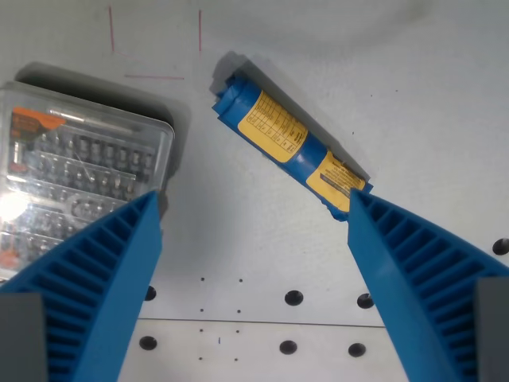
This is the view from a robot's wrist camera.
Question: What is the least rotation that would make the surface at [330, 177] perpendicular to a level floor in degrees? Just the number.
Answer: 80

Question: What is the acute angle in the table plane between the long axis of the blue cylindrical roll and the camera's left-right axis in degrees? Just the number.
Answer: 41

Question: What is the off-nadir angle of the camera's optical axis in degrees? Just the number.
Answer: 23

